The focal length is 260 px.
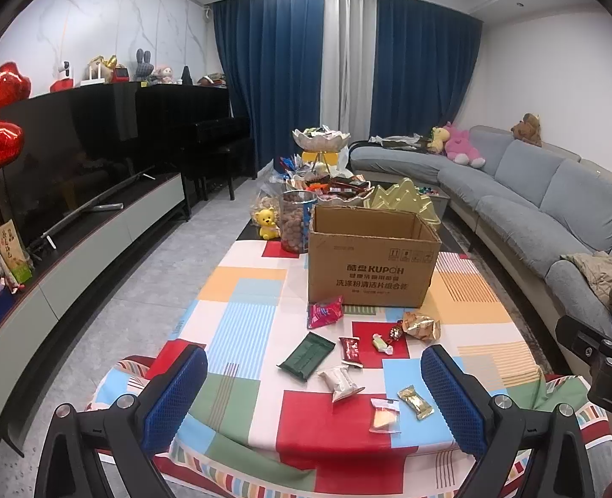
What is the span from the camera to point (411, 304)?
479 mm

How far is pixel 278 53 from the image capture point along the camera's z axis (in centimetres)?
221.7

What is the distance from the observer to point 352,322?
1.499 feet

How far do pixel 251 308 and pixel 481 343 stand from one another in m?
0.458

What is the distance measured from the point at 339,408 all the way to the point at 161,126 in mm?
2011

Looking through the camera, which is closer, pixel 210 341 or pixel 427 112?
pixel 210 341

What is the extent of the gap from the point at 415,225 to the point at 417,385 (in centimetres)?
33.8

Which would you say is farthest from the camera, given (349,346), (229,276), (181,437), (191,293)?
(191,293)

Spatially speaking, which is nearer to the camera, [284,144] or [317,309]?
[317,309]

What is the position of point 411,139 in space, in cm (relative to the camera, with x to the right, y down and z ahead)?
(102.9, -110.6, 227.5)

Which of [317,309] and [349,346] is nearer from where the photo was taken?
[349,346]

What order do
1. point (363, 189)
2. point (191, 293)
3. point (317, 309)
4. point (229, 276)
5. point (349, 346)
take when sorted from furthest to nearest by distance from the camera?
point (191, 293), point (363, 189), point (229, 276), point (317, 309), point (349, 346)

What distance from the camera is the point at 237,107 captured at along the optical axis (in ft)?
8.540

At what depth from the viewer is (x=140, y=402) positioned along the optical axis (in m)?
0.061

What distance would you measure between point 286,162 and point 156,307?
0.907 metres

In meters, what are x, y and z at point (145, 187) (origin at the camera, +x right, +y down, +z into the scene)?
(-1.050, -0.426, 1.449)

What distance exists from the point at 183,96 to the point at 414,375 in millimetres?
2348

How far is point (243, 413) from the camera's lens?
0.989ft

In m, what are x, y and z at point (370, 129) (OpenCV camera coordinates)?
(0.699, -1.335, 2.620)

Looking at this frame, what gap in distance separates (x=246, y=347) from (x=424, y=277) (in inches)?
13.37

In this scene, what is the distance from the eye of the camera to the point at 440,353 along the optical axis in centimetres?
9.1

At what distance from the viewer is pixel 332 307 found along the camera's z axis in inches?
17.46

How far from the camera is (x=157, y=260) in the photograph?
140.7 cm
